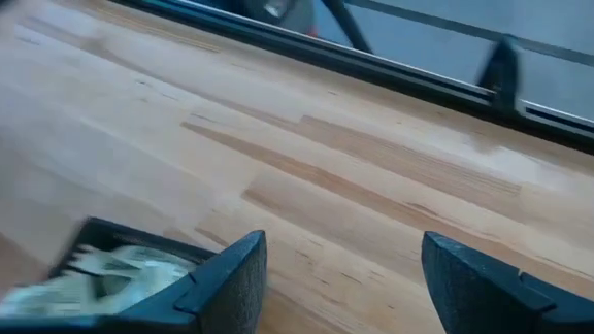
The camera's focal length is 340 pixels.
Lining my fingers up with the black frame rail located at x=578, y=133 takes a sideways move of 22.8 centimeters right.
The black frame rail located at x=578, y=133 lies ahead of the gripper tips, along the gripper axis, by 20.8 centimeters.
